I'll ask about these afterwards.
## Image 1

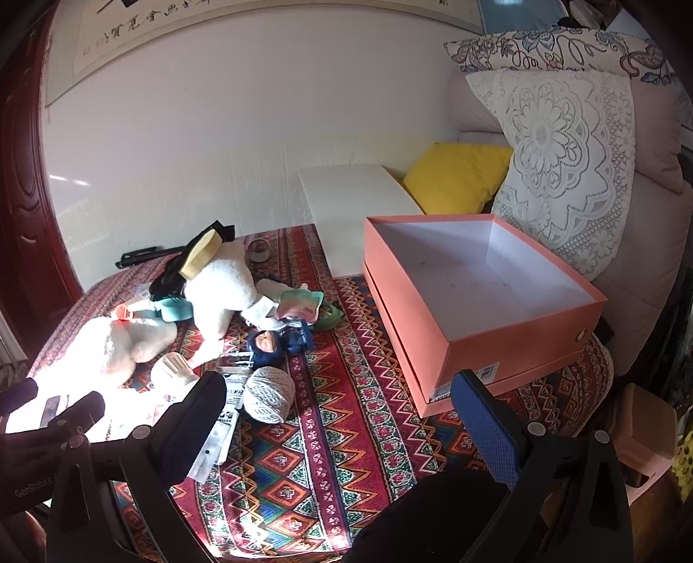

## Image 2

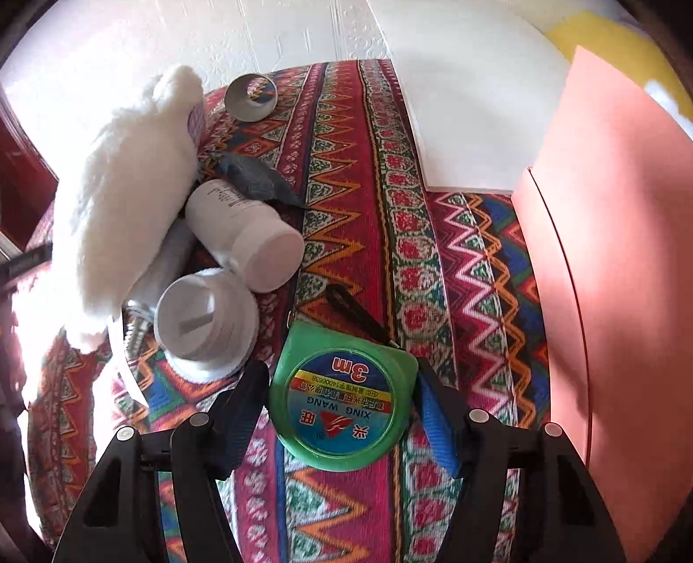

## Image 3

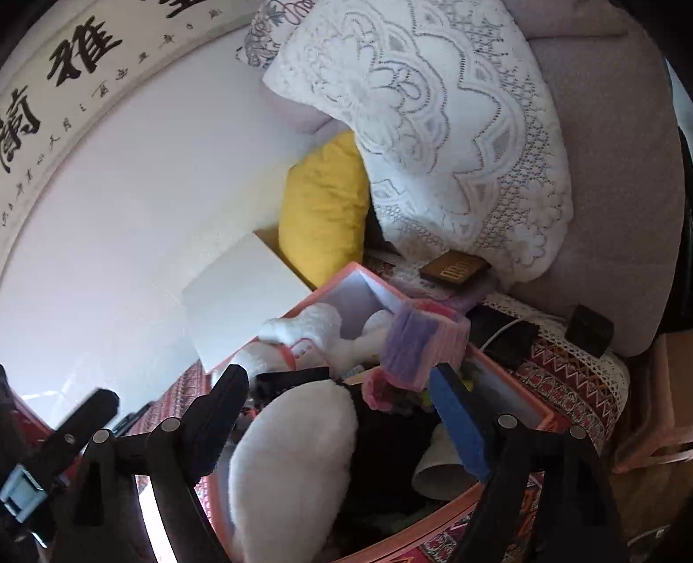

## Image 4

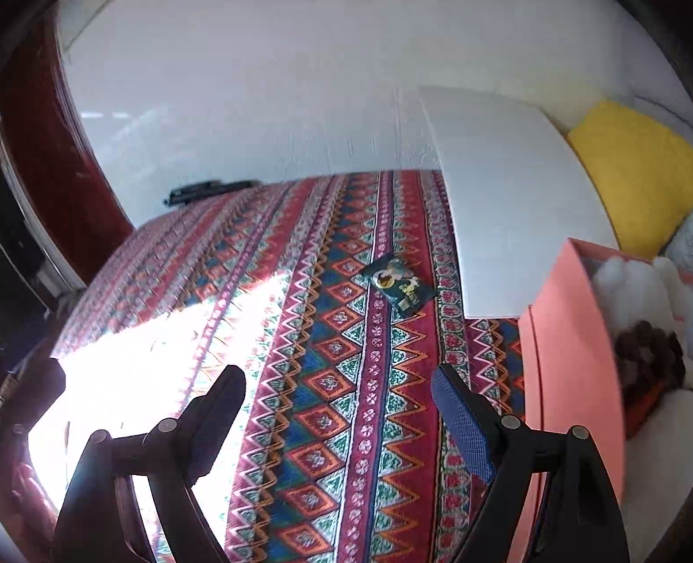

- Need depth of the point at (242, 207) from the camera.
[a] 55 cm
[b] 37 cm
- [a] 55 cm
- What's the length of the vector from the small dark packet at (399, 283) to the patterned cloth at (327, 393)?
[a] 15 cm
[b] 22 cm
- [a] 15 cm
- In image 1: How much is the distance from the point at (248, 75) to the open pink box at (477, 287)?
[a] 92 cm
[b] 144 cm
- [a] 92 cm
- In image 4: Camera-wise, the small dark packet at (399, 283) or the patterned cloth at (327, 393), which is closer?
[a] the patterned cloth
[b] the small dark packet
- [a] the patterned cloth
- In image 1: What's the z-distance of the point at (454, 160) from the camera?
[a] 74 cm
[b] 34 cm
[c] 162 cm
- [a] 74 cm
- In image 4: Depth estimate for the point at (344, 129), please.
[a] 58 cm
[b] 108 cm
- [a] 58 cm
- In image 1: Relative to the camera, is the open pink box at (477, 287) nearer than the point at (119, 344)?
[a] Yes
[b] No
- [b] No
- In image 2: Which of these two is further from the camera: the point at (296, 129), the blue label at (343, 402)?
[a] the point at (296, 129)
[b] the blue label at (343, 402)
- [a] the point at (296, 129)
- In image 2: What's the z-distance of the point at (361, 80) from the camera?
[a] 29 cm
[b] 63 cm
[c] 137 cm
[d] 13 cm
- [a] 29 cm
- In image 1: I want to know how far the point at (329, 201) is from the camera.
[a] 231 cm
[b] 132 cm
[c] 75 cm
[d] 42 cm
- [c] 75 cm
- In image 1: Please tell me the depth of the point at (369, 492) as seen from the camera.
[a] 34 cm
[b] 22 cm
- [b] 22 cm
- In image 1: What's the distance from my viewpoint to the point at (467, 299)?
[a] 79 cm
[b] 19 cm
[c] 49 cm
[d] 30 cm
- [c] 49 cm
